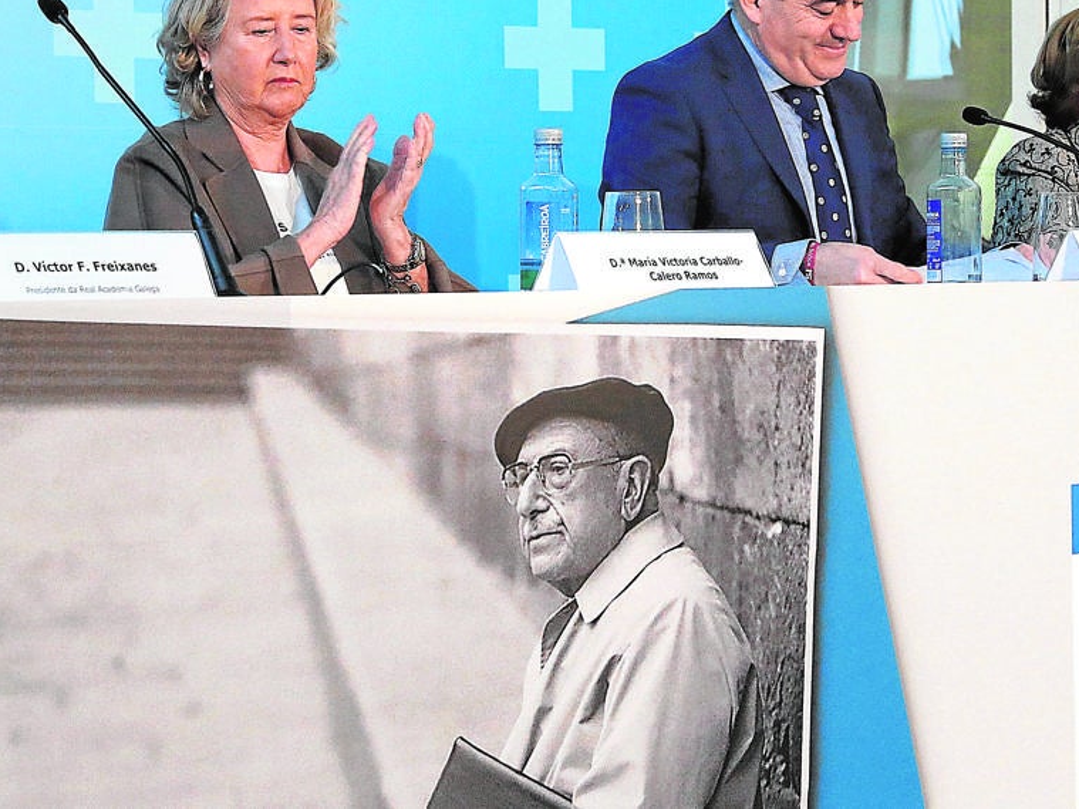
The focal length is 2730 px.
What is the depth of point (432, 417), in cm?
229.0
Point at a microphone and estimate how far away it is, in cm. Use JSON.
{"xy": [191, 189], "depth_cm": 286.1}
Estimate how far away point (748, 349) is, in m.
2.386
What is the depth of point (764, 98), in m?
3.714
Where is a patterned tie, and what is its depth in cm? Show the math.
Pixel: (820, 165)
Endpoints: (799, 86), (840, 239)
Size in the image = sqrt((840 - 799)^2 + (239 - 86)^2) = 158 px
True size: about 21.7 cm
Depth = focal length * true size / size in the image = 2730 * 21.7 / 158 = 374.9 cm
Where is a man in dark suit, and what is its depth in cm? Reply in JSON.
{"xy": [778, 103], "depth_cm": 373.8}
